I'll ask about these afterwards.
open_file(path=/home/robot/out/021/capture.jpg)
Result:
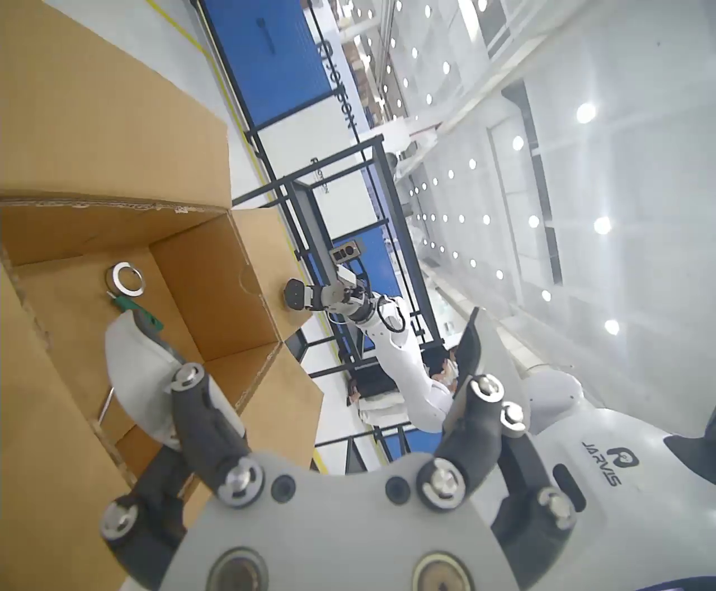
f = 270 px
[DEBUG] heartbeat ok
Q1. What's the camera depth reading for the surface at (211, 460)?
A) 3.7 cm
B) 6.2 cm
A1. B

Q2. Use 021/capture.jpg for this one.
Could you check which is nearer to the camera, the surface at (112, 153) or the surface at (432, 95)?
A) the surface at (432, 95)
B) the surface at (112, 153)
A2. B

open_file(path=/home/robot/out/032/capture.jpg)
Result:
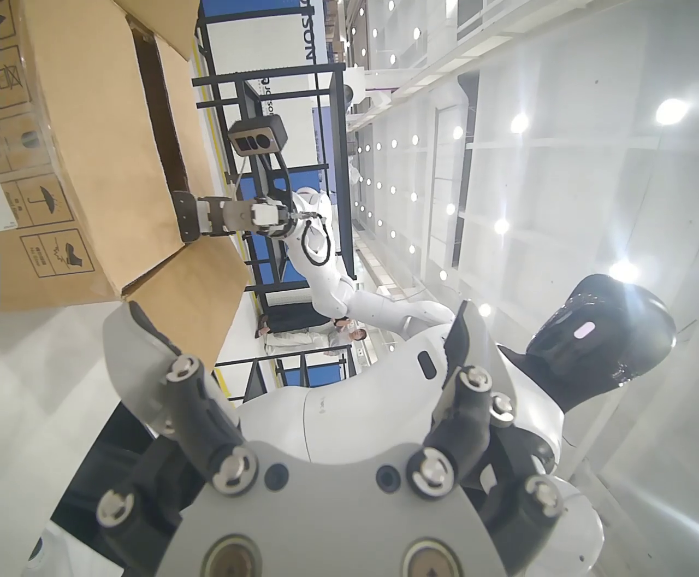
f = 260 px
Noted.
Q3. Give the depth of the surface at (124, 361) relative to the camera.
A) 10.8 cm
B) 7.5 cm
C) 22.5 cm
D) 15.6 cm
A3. B

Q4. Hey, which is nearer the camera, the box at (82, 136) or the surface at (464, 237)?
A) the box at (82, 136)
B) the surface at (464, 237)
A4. A

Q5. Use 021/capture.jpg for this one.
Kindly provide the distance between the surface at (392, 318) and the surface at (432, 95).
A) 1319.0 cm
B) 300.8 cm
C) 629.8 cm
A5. C

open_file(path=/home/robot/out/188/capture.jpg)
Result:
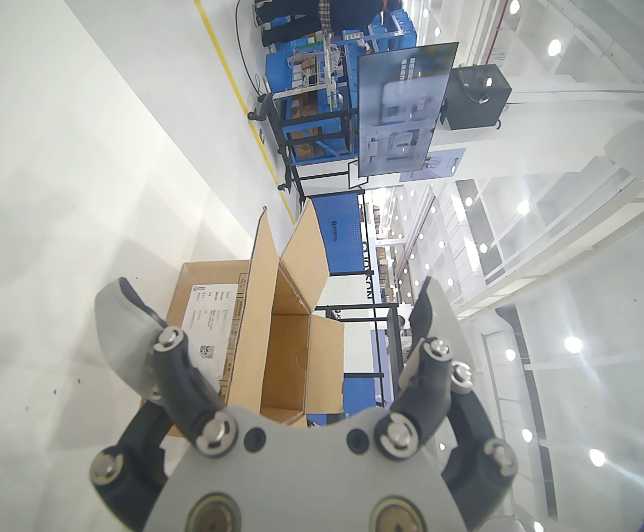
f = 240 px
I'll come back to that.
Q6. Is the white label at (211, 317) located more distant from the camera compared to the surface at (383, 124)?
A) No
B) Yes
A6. A

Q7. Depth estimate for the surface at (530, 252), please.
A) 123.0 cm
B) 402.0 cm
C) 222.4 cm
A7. B

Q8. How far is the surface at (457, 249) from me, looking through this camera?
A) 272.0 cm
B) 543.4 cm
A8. B

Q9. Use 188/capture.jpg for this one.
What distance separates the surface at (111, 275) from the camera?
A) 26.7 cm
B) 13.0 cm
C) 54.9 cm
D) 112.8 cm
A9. A

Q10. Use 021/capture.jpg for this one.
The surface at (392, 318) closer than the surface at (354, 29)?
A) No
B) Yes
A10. B

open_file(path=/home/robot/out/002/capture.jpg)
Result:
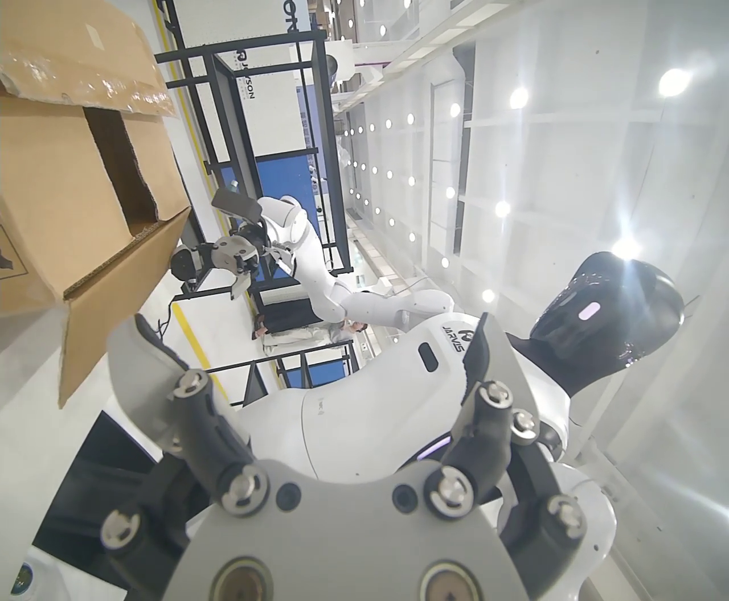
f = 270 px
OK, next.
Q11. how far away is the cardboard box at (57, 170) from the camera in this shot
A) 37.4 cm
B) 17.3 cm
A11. B

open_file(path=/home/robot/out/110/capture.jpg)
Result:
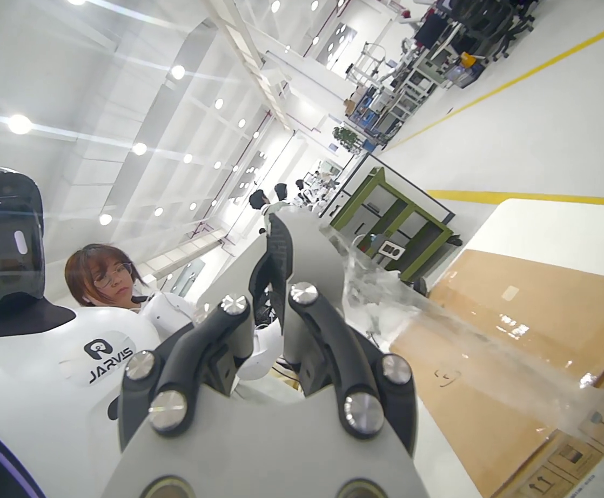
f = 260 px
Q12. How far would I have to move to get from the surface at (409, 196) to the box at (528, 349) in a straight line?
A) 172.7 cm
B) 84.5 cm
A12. A

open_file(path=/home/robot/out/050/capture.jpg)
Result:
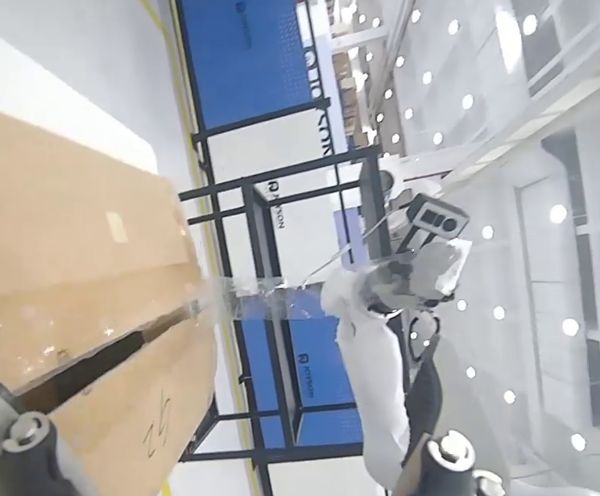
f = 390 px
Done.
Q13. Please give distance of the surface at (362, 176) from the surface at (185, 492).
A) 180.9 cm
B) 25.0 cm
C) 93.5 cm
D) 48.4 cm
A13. A

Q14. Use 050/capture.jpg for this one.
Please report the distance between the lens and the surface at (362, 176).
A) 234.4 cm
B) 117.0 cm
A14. B

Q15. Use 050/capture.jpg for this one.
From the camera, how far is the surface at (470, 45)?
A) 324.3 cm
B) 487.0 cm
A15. B

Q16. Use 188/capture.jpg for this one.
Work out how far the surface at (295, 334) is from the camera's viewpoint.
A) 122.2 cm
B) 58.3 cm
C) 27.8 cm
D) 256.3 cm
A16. B

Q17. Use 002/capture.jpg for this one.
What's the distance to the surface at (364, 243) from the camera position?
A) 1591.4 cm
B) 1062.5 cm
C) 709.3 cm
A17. C

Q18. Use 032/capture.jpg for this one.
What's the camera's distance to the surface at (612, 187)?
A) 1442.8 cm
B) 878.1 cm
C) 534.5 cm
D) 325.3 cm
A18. D

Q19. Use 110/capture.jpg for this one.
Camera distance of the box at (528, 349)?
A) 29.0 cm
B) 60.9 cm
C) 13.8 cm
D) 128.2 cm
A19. A

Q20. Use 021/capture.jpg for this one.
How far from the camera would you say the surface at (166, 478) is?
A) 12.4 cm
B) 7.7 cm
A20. B

